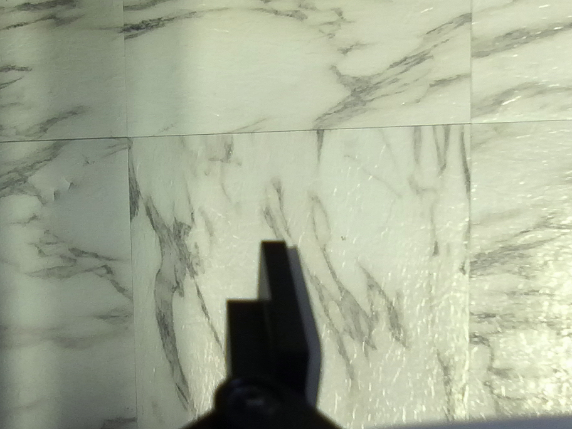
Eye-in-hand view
Estimate the distance from the camera to point (368, 172). Round it.
Approximately 25in

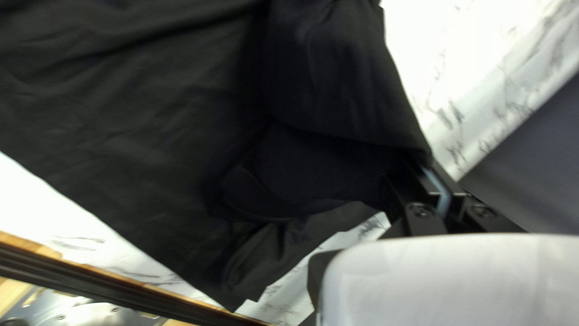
Estimate the distance from the camera to point (535, 266). Round it.
Approximately 3in

